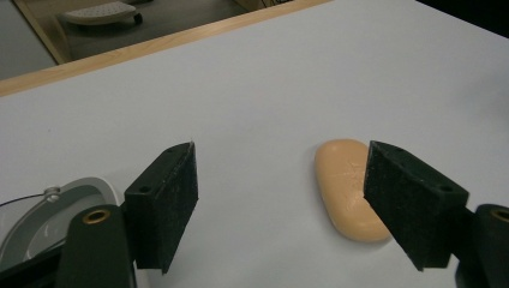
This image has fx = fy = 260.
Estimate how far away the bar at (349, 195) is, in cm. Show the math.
Physical size ~ 8.5 cm
Edge pixels: (335, 140), (361, 241)
Size in the image = sqrt((361 - 335)**2 + (241 - 140)**2) = 104 px
Distance from the camera = focal length * physical size / size in the image = 260 * 8.5 / 104 = 21.2 cm
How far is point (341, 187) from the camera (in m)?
0.20
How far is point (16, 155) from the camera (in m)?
0.25
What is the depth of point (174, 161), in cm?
8.4
